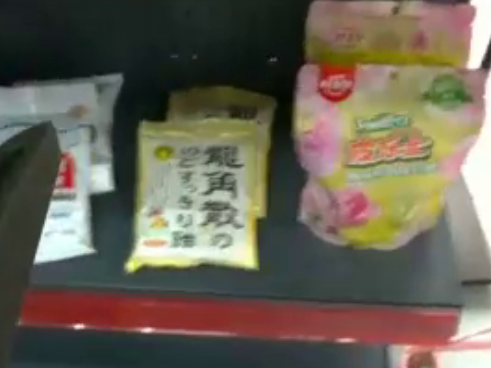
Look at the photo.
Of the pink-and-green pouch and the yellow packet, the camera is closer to the pink-and-green pouch.
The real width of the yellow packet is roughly 121 mm.
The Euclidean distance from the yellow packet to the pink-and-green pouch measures 209 mm.
